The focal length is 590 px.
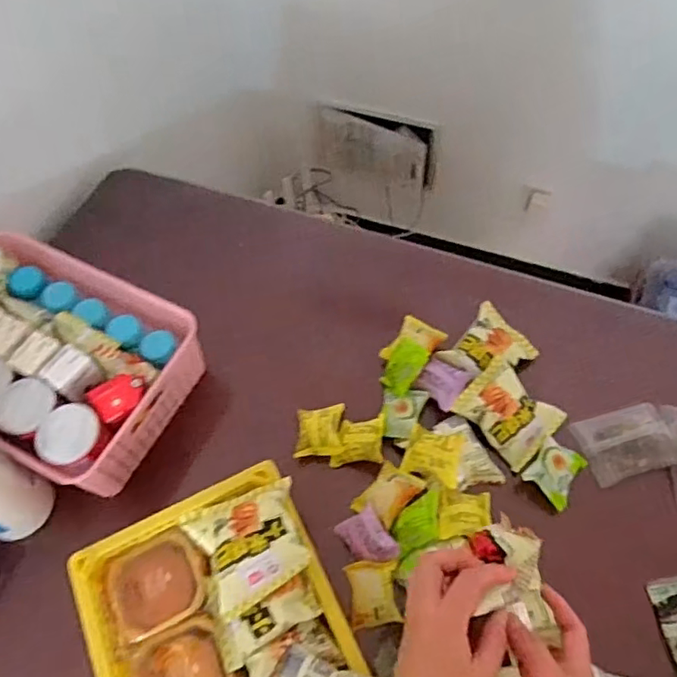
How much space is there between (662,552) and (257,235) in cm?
68.5

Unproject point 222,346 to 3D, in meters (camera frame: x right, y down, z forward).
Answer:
(-0.180, 0.013, 0.920)

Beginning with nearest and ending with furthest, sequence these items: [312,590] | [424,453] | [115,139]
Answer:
1. [312,590]
2. [424,453]
3. [115,139]

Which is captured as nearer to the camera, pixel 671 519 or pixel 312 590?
pixel 312 590

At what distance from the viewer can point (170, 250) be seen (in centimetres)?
89.5

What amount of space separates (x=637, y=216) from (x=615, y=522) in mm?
864

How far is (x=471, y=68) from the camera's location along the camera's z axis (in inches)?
49.42

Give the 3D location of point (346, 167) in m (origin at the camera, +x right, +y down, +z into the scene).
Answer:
(0.019, -0.428, 1.485)

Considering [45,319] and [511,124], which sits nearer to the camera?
[45,319]

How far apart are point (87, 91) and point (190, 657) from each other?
0.876m

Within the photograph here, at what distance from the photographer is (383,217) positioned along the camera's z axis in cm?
153.8

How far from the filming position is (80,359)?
678mm

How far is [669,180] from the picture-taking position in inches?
49.26

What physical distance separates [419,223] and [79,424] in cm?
107.5

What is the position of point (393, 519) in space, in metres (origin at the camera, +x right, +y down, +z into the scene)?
(0.061, 0.203, 0.665)

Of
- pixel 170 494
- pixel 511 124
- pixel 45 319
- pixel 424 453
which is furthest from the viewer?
pixel 511 124

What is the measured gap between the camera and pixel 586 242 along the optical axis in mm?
1401

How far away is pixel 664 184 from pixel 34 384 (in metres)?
1.254

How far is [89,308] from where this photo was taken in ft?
2.459

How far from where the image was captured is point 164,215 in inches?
35.59

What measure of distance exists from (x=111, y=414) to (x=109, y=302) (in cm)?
15.9

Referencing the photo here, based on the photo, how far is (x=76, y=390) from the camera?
2.256ft

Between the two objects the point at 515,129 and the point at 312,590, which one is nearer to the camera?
the point at 312,590
